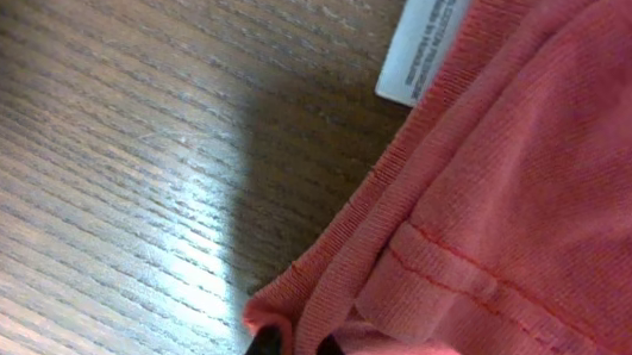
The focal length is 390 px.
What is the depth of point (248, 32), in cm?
7.9
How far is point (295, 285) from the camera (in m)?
0.091
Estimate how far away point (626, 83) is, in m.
0.072
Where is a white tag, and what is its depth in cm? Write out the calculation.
Pixel: (432, 11)
Opposite edges: (395, 32), (446, 53)
Size in the image = √((446 - 395)² + (53 - 32)²) = 55 px
True size ≈ 1.1 cm
Depth = focal length · true size / size in the image = 390 · 1.1 / 55 = 7.8 cm
